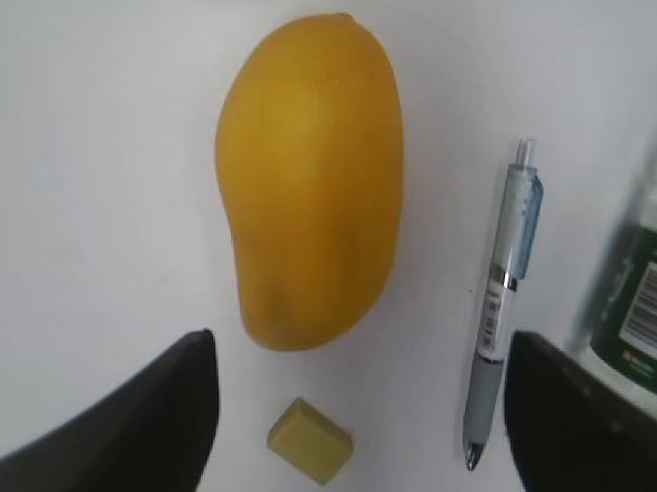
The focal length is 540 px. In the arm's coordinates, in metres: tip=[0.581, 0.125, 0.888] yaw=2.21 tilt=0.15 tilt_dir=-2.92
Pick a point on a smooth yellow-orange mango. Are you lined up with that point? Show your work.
Smooth yellow-orange mango: at (310, 140)
Going straight down, the gripper lands at: (346, 290)
Gap right in the picture ≈ -0.011 m
Gap up in the picture ≈ 0.049 m
Picture right, in the arm's axes = (cos(yaw), sin(yaw)) = (cos(2.21), sin(2.21)) = (-0.597, 0.803)
Picture up, in the arm's axes = (-sin(yaw), cos(yaw)) = (-0.803, -0.597)
Move = gap right * picture right + gap up * picture up = -0.011 * (-0.597, 0.803) + 0.049 * (-0.803, -0.597) = (-0.033, -0.038) m
Goal = tip + move = (0.581, 0.125) + (-0.033, -0.038) = (0.548, 0.087) m
Distance to move = sqrt((-0.033)^2 + (-0.038)^2) = 0.050 m
Lined up (within 0.02 m)? 0.050 >= 0.02, so no
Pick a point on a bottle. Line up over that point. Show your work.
Bottle: at (638, 339)
Going straight down, the gripper lands at: (346, 290)
Gap right in the picture ≈ 0.108 m
Gap up in the picture ≈ -0.024 m
Picture right, in the arm's axes = (cos(yaw), sin(yaw)) = (cos(2.21), sin(2.21)) = (-0.597, 0.803)
Picture up, in the arm's axes = (-sin(yaw), cos(yaw)) = (-0.803, -0.597)
Move = gap right * picture right + gap up * picture up = 0.108 * (-0.597, 0.803) + (-0.024) * (-0.803, -0.597) = (-0.045, 0.101) m
Goal = tip + move = (0.581, 0.125) + (-0.045, 0.101) = (0.536, 0.226) m
Distance to move = sqrt((-0.045)^2 + 0.101^2) = 0.111 m
Lined up before moving (within 0.02 m)? 0.111 >= 0.02, so no
